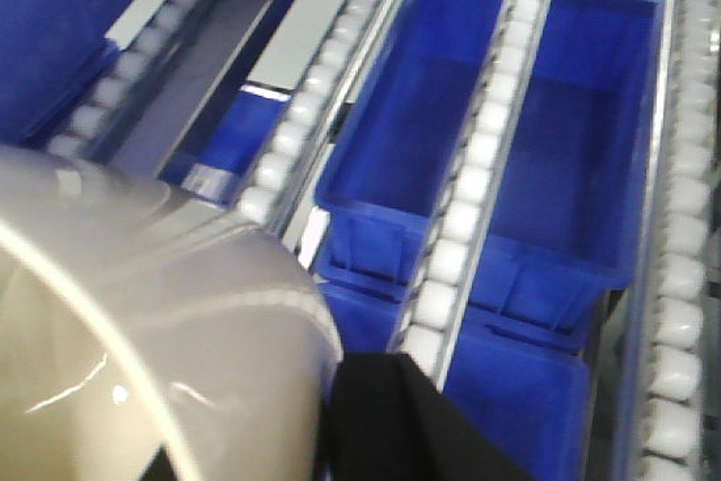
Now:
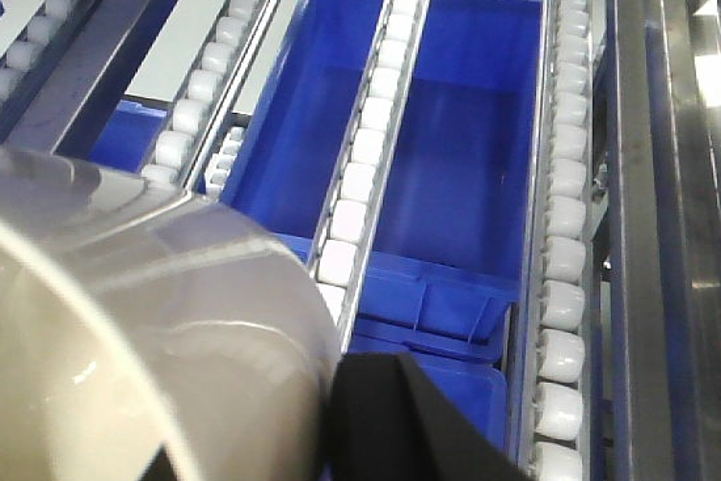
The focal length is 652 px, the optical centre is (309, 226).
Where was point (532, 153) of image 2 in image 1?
[652, 138]
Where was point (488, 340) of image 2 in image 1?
[572, 329]
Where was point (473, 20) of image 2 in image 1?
[580, 17]
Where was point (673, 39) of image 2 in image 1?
out of view
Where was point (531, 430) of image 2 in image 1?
[643, 392]
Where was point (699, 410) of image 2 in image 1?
out of view
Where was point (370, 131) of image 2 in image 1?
[491, 105]
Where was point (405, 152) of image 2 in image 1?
hidden
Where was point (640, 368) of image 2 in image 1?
out of view
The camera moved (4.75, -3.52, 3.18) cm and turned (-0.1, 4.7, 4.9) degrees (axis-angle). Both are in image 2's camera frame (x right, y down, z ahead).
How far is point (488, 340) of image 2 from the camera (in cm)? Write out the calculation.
Same point in image 1: (572, 329)
Lens distortion: small
With the camera's turn undone = (572, 329) rotated by (0.1, -4.7, -4.9) degrees = (519, 305)
Disparity in y = 305 - 340 = -35 px
Pixels from centre = 305 - 226 = 79 px
Depth = (focal length * move down - pixels from centre * move ahead) / disparity = (652 * (-3.52) - 79 * 3.18) / (-35) = (-2295.04 - 251.22) / (-35) = -2546.26 / (-35) = 72.8 cm
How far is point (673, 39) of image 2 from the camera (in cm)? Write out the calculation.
Same point in image 1: out of view, so can't triangulate
Estimated depth: about 55.4 cm
